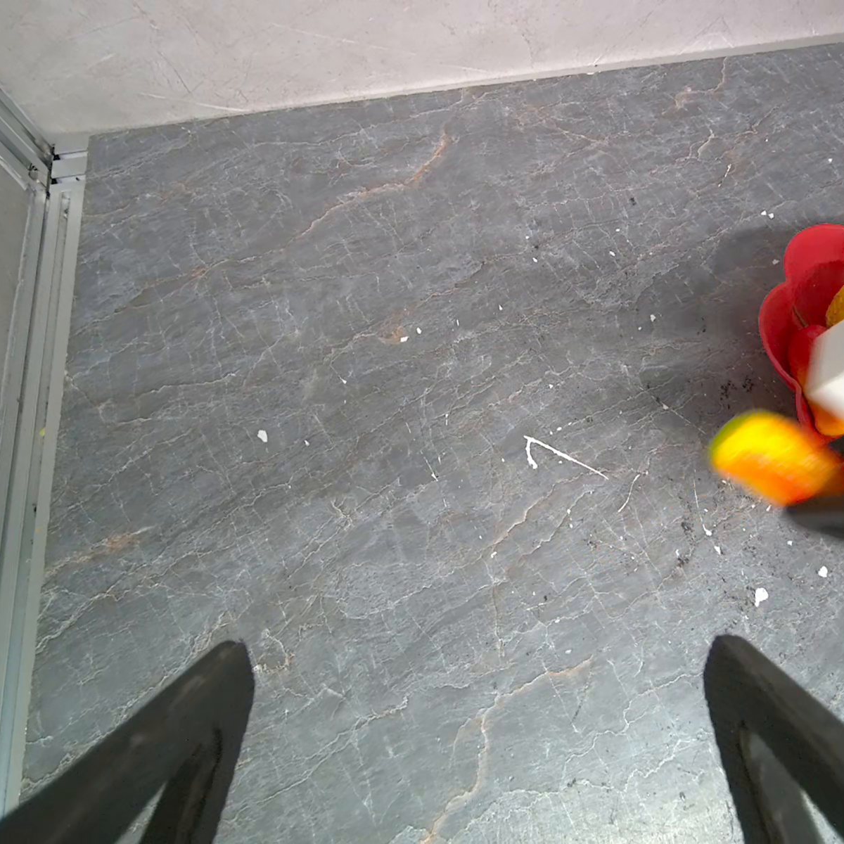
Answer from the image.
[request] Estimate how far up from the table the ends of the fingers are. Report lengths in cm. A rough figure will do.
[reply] about 24 cm
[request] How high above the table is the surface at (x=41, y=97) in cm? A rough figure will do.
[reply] about 3 cm
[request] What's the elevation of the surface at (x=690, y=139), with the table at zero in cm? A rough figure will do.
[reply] about 0 cm
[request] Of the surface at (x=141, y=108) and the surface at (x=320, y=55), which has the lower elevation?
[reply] the surface at (x=141, y=108)
